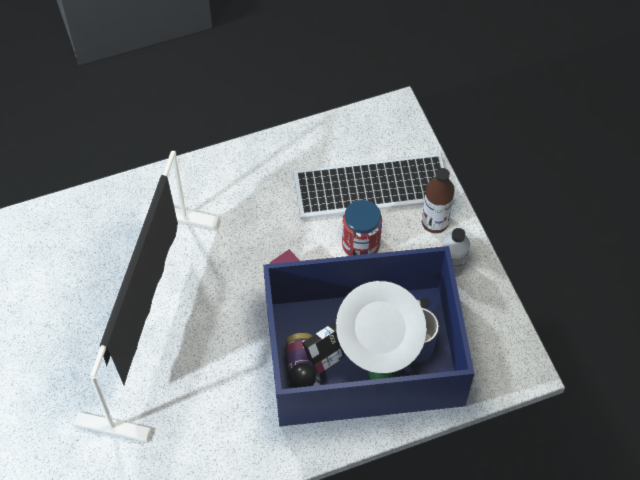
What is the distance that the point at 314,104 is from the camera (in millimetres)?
3949

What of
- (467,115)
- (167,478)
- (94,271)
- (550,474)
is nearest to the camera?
(167,478)

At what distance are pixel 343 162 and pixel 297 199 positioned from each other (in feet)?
0.504

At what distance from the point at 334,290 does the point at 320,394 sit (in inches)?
12.43

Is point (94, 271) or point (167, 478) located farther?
point (94, 271)

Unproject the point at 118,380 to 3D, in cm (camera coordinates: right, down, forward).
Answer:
(-43.5, 30.4, 261.4)

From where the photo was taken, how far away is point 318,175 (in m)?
2.864

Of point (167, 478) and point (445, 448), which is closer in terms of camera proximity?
point (167, 478)

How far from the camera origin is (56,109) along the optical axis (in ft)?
12.918

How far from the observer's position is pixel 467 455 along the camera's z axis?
3.338m

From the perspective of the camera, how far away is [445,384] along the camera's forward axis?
2.469 meters

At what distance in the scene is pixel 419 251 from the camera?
8.473ft

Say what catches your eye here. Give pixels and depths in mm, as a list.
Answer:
- keyboard [365,184]: 2854 mm
- jar [361,228]: 2659 mm

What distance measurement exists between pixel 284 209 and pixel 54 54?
1.560 m

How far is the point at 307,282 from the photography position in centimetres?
263.5

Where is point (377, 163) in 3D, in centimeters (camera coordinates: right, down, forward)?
(13.7, -18.2, 288.2)

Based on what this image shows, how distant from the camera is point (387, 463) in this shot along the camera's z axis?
3326 millimetres

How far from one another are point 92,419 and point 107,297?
0.298 metres
